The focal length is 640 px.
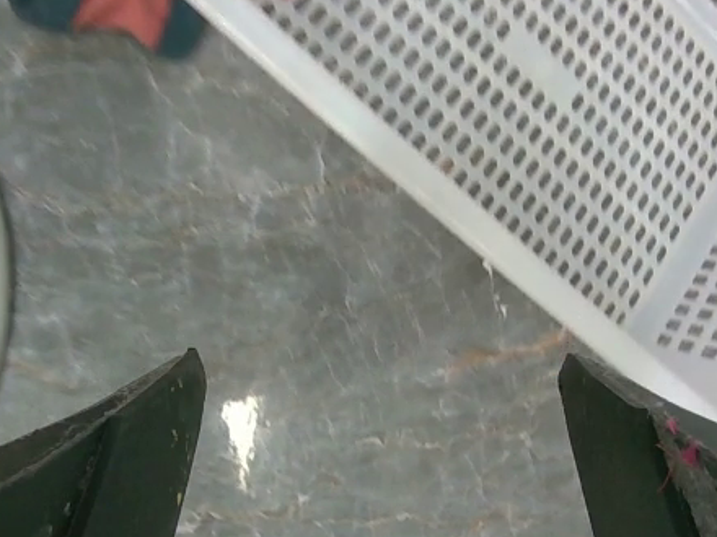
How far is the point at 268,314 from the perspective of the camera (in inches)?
12.07

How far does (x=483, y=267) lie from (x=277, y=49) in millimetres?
176

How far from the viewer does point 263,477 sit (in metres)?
0.304

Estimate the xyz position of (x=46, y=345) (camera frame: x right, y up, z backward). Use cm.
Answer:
(-13.5, -3.4, -28.2)

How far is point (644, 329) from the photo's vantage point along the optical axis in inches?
13.89

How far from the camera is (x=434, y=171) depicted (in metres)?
0.217

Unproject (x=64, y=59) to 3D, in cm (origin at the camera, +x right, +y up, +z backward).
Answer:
(-12.9, 9.2, -28.7)

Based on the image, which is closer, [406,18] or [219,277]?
[219,277]

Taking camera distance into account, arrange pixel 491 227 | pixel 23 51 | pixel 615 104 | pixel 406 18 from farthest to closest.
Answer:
pixel 615 104
pixel 406 18
pixel 23 51
pixel 491 227

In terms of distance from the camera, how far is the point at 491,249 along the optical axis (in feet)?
0.722

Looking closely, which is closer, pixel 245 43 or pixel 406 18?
pixel 245 43

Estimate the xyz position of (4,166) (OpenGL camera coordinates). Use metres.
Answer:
(-0.151, 0.044, -0.279)

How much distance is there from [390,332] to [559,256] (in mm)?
104

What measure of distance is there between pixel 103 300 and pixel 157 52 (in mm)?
113

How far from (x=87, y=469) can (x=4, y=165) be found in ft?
0.750

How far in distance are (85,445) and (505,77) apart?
0.302 metres

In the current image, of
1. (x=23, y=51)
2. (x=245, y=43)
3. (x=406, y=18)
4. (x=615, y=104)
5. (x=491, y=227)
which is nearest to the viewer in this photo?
(x=245, y=43)

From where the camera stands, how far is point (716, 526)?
78mm

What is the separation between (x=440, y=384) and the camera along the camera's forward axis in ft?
1.077

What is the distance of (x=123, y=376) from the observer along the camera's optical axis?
29.0cm

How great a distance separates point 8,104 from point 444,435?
25.5 centimetres

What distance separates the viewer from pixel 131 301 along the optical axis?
291mm

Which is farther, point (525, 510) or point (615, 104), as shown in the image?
point (615, 104)
